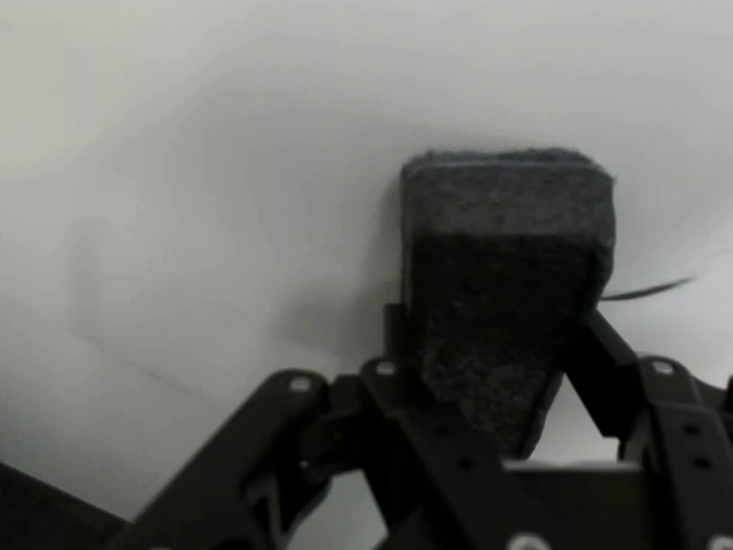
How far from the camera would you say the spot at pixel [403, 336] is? 14.3 cm
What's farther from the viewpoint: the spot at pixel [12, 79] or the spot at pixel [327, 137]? The spot at pixel [12, 79]
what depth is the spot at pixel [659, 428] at 9.4 cm
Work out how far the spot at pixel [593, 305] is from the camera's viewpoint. 13.4 cm
